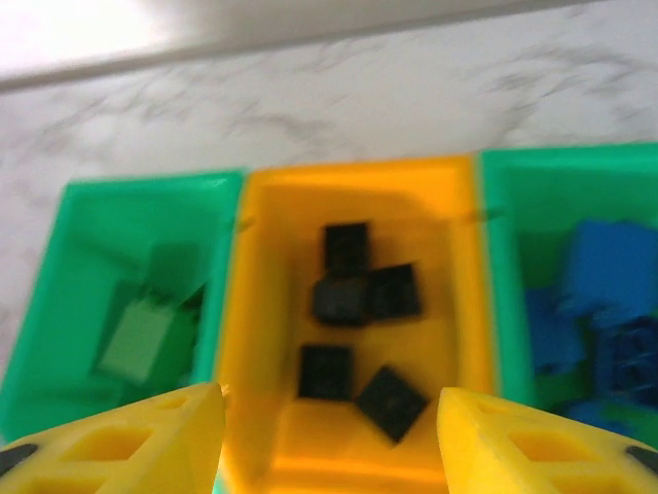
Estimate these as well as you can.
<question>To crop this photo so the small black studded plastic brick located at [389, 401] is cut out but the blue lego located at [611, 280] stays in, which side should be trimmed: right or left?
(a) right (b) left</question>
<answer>(b)</answer>
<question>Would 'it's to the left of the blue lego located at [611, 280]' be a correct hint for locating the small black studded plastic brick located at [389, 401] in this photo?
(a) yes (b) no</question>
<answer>(a)</answer>
